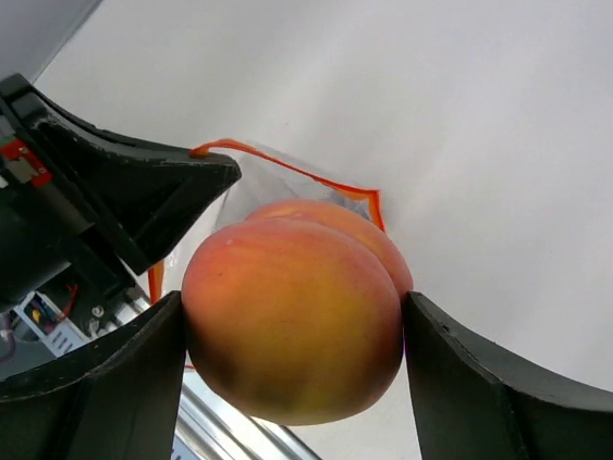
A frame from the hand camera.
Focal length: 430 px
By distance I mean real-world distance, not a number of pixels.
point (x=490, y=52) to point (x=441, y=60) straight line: 5.5 centimeters.
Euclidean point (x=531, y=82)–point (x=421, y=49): 12.9 centimeters.
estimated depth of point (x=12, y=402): 5.5 centimeters.
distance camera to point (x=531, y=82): 47.6 centimeters.
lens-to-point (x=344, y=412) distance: 12.2 centimeters.
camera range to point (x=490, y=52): 49.2 centimeters.
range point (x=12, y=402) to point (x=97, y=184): 16.4 centimeters.
